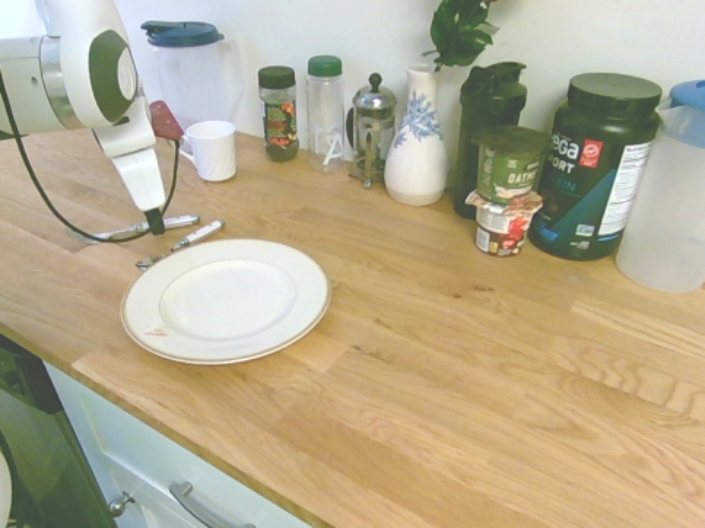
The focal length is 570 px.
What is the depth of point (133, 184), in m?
0.71
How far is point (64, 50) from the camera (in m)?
0.57
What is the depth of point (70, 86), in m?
0.57
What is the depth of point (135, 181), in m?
0.70
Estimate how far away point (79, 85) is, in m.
0.57
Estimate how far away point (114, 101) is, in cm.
59.9
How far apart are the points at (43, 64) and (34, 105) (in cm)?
4.1
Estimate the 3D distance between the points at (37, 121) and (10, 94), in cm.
3.4
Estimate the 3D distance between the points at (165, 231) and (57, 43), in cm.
31.6
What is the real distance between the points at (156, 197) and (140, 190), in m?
0.02
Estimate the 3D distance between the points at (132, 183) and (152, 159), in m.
0.04
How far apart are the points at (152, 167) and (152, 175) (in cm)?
1.1
